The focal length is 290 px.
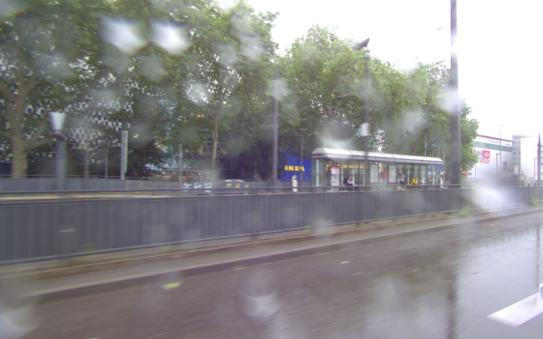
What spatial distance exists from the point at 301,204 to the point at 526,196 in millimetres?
13227

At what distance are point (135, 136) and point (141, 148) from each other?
1.49 m

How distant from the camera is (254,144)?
1636 inches

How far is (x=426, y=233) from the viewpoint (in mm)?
6961

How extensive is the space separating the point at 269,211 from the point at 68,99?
889 inches

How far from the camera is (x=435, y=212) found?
8997mm

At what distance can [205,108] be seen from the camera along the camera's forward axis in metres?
37.0

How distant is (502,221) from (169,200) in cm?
1297

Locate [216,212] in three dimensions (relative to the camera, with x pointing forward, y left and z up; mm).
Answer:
(4972, 948, -712)

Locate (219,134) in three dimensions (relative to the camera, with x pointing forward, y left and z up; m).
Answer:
(36.71, 6.63, 4.26)

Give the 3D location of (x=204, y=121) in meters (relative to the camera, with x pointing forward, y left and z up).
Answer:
(29.15, 6.82, 4.63)

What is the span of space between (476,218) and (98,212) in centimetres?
1015

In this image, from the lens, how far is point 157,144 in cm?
3784

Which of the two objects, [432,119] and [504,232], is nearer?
[504,232]

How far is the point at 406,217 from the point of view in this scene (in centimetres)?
797

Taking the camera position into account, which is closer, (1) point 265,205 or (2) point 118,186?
(1) point 265,205

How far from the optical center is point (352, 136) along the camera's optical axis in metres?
43.0

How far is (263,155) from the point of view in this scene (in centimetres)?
5118

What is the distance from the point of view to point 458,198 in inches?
373

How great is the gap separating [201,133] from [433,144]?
140ft

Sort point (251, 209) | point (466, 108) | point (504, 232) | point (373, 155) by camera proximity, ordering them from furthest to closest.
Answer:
point (466, 108), point (373, 155), point (504, 232), point (251, 209)

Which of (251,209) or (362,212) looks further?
(362,212)

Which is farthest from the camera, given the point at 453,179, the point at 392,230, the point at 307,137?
the point at 307,137
